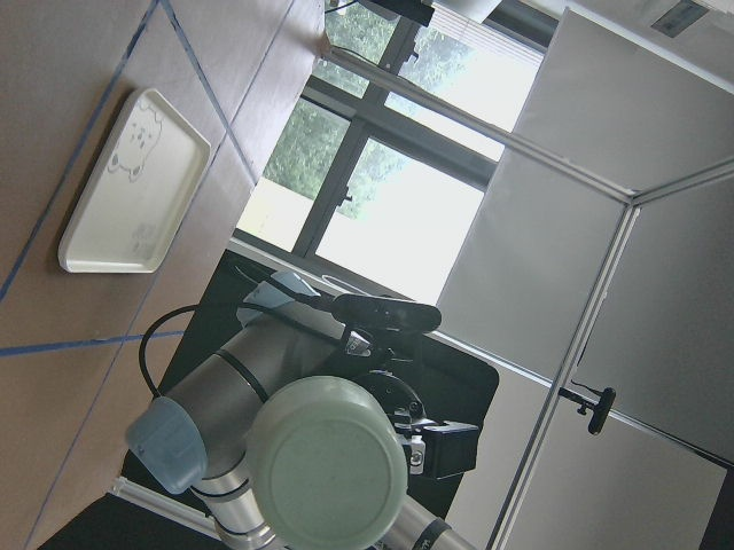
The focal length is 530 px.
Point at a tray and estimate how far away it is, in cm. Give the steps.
Pixel: (154, 157)
Edges: (100, 272), (177, 112)
Span in the image = √((177 − 100)² + (272 − 112)²) = 178 px
Real span ≈ 22.4 cm
Distance from the camera = focal length × real span / span in the image = 530 × 22.4 / 178 = 66.7 cm
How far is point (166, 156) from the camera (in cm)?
72.6
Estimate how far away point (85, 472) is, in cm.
100.0
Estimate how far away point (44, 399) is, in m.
0.693
